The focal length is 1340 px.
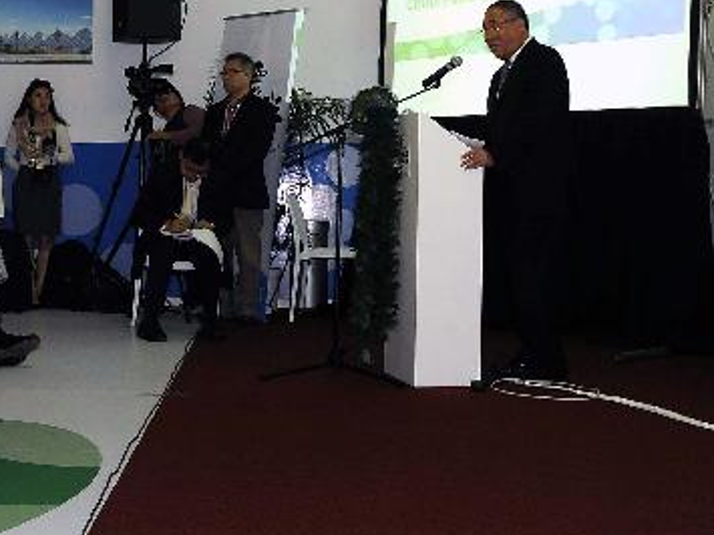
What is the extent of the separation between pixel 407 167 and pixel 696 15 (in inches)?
61.1

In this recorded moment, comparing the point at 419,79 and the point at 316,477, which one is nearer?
the point at 316,477

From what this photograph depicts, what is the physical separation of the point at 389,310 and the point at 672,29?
6.09 ft

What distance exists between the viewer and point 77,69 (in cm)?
904

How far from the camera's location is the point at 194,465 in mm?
3866

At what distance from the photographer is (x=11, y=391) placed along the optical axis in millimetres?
5180

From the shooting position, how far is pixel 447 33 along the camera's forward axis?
7.04 meters

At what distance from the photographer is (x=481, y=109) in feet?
22.9

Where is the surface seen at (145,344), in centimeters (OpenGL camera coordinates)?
(-107, -39, -677)

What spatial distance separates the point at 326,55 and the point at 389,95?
11.9 feet

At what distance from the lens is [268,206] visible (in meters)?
7.69

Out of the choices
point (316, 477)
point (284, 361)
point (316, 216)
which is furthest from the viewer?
point (316, 216)

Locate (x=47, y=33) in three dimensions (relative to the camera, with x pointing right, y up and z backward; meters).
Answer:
(-2.12, 1.60, -8.99)

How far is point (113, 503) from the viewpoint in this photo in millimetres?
3384

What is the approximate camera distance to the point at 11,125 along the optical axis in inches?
346

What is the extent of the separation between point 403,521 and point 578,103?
3.64 metres

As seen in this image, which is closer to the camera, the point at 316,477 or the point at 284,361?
the point at 316,477

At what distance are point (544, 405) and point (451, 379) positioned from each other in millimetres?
504

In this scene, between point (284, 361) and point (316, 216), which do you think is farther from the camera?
point (316, 216)

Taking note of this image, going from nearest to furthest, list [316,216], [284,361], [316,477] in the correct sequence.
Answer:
[316,477], [284,361], [316,216]

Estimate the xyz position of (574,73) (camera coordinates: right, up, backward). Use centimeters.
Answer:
(103, 93, -653)

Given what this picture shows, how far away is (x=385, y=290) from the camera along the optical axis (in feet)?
18.2

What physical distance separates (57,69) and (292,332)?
9.42ft
